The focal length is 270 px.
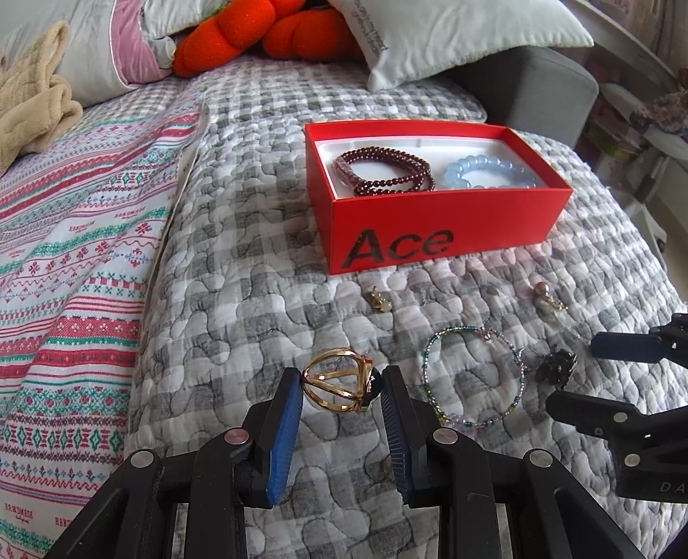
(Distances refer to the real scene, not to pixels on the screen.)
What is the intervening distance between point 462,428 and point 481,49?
0.50 metres

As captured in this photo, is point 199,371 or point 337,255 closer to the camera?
point 199,371

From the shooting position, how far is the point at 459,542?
44 millimetres

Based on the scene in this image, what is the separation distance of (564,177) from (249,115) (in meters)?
0.41

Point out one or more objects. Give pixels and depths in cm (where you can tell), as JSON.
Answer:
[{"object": "red box", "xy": [430, 227], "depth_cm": 18.2}, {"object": "quilt", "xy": [241, 301], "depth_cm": 18.1}, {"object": "gold ring", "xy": [339, 380]}]

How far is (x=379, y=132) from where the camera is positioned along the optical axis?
21.8 centimetres

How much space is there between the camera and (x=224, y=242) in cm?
21.0

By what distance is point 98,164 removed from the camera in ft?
1.14

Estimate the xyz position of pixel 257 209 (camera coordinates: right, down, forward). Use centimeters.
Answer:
(-6.7, -6.1, 23.0)

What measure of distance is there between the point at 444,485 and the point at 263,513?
92 mm

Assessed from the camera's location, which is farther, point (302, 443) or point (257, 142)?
point (257, 142)

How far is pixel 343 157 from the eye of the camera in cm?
20.4

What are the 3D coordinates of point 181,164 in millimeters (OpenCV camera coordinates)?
(-186, -142, 308)

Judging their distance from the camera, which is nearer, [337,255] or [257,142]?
[337,255]

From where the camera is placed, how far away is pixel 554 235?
235mm

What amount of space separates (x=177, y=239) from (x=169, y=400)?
0.13 m

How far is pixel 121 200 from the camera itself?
0.992 ft

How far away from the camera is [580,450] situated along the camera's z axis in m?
0.13
